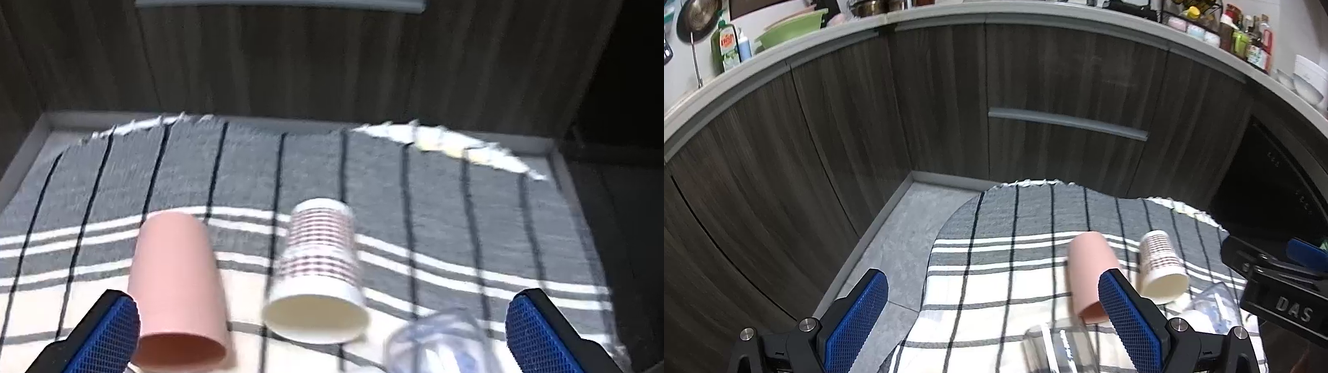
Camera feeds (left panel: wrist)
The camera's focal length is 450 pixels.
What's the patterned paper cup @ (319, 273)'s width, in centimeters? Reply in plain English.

The width of the patterned paper cup @ (319, 273) is 6.0 cm.

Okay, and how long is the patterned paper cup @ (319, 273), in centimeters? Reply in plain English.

Lengthwise, the patterned paper cup @ (319, 273) comes in at around 10.8 cm.

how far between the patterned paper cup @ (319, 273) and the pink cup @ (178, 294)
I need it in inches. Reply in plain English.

The 3D distance between the patterned paper cup @ (319, 273) and the pink cup @ (178, 294) comes to 3.7 in.

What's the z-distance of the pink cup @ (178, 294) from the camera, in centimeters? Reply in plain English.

The depth of the pink cup @ (178, 294) is 27.2 cm.

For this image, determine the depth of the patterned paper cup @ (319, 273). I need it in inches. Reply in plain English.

The patterned paper cup @ (319, 273) sits 11.2 in from the camera.

